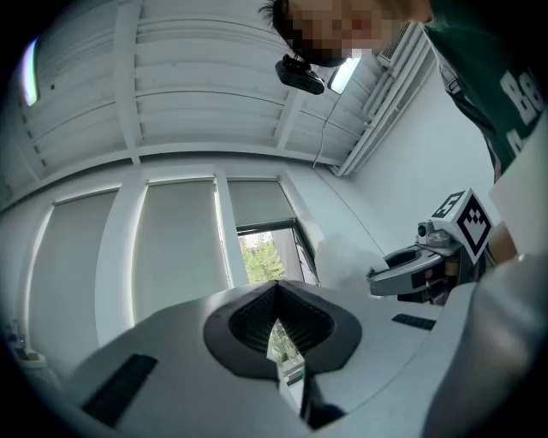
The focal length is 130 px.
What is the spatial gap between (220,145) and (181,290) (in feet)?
4.492

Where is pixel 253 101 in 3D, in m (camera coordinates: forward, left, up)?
(1.071, 0.223, 1.228)

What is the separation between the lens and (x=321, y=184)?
167.8cm

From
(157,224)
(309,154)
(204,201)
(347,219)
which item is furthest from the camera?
(309,154)

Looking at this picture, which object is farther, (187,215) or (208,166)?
(208,166)

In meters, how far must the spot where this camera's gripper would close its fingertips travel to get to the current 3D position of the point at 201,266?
0.956

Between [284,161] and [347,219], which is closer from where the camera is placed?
[347,219]

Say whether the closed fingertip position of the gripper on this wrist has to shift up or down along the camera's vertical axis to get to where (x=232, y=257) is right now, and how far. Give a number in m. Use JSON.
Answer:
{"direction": "down", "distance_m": 0.197}

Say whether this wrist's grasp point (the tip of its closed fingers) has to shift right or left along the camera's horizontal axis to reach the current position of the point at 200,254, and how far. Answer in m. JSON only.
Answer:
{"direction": "left", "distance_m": 0.565}

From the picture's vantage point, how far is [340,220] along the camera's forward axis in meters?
1.344

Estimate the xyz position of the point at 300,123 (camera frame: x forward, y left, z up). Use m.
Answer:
(1.436, -0.343, 1.228)

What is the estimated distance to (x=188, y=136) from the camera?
44.10 inches

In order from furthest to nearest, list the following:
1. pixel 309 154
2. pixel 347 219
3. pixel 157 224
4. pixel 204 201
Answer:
pixel 309 154 → pixel 347 219 → pixel 204 201 → pixel 157 224

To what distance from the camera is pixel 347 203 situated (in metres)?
1.622

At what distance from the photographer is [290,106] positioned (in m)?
1.137

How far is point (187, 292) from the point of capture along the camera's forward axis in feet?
2.322

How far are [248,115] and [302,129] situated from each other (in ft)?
2.412

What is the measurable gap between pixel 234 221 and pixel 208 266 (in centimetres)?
38.3

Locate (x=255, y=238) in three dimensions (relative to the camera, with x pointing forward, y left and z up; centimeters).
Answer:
(137.9, 20.3, -21.3)

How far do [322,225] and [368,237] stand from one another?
69.3 cm

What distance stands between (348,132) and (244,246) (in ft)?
7.511

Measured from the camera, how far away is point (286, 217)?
1.404m

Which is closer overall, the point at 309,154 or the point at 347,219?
the point at 347,219

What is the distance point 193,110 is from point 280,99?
917mm

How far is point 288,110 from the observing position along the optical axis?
3.872ft

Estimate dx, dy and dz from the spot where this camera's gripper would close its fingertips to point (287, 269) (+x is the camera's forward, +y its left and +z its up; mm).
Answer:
(1386, -147, -567)

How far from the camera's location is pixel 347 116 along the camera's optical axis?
1.461 m
